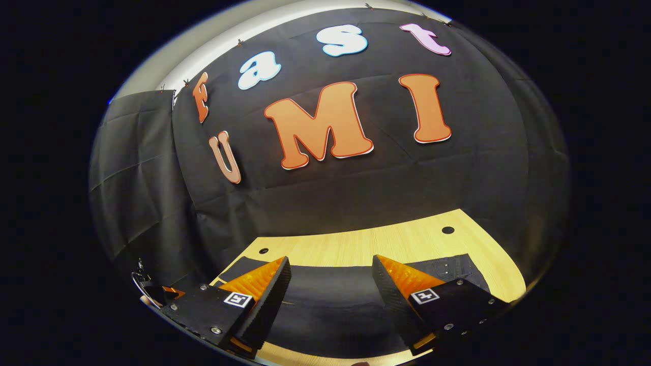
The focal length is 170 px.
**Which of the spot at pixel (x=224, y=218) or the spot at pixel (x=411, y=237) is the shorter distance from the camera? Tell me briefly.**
The spot at pixel (x=411, y=237), I think.

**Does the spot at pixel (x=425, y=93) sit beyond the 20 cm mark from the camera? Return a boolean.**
true

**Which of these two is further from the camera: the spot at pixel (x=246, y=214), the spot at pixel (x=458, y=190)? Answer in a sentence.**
The spot at pixel (x=246, y=214) is farther.

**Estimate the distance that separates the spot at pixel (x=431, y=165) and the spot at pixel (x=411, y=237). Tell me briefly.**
~32.9 cm

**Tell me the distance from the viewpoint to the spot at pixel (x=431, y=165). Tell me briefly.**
Around 53.1 cm.

